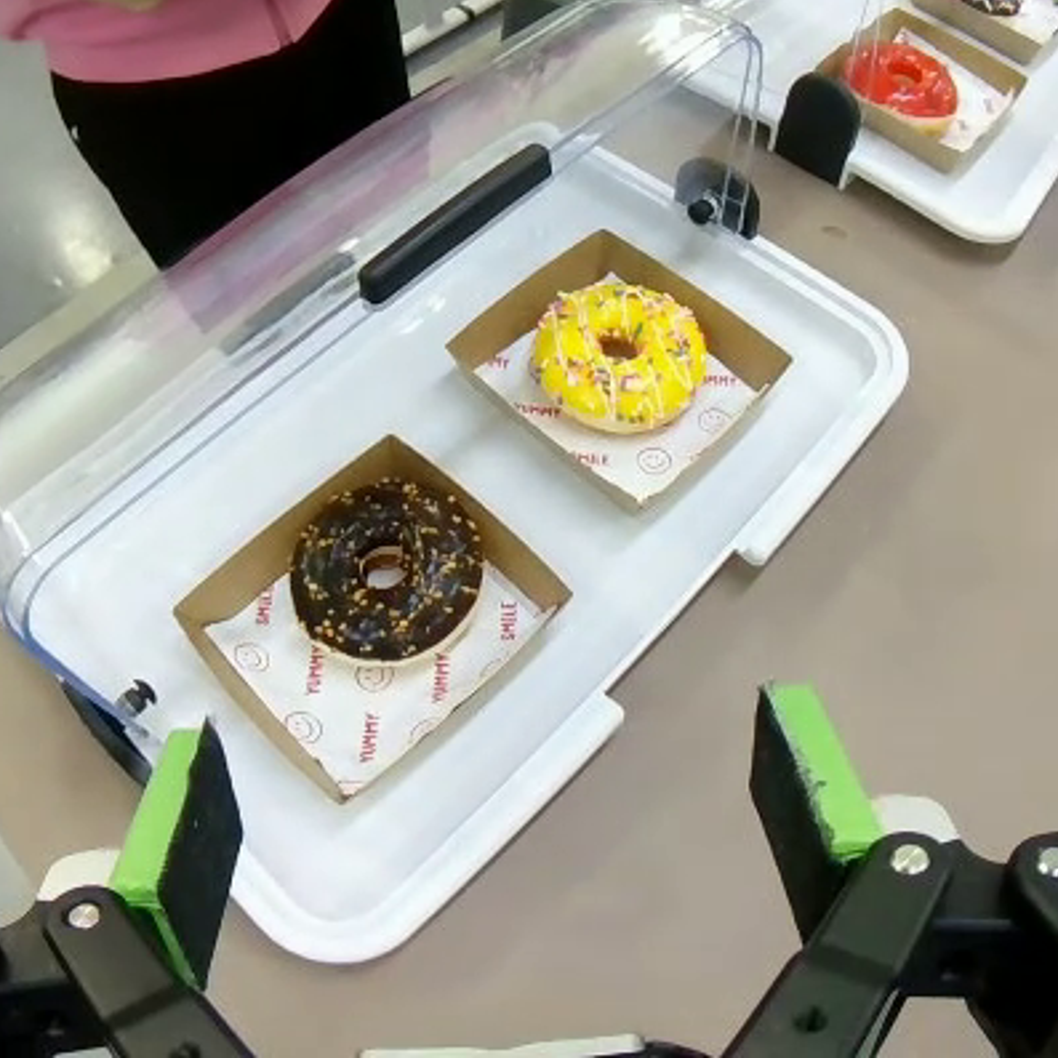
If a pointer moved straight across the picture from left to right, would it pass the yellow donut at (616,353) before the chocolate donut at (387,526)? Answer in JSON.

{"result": "no"}

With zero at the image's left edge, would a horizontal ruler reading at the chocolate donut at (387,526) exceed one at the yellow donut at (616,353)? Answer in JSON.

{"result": "no"}

